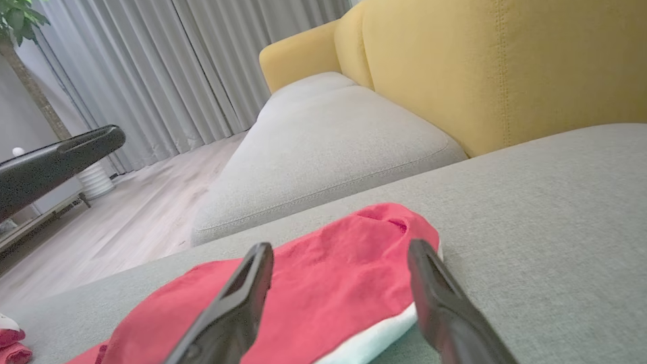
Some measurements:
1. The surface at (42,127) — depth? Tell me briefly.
Around 3.05m.
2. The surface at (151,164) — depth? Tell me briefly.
Around 3.79m.
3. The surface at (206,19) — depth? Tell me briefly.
Around 3.41m.
